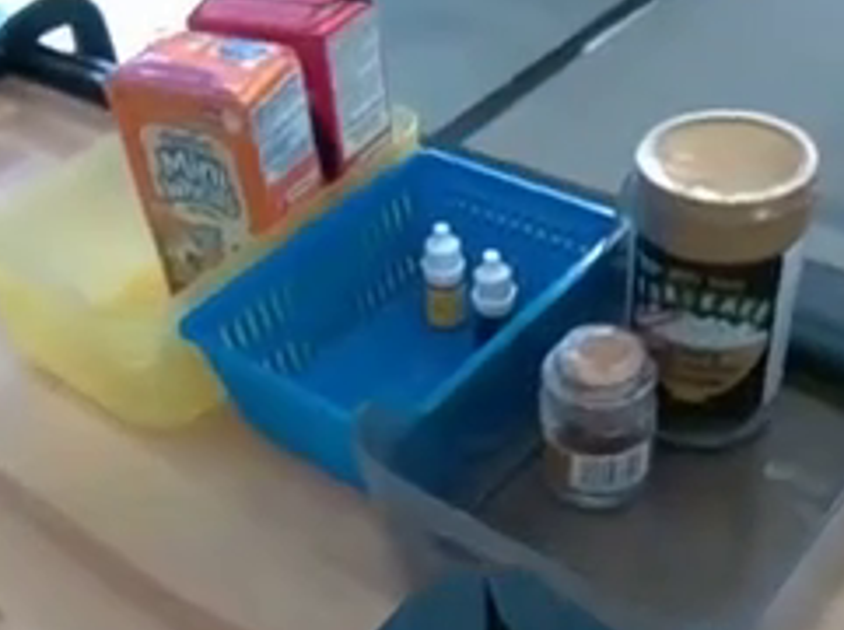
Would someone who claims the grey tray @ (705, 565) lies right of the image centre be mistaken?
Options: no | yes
no
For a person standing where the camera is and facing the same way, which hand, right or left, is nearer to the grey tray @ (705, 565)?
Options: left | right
right
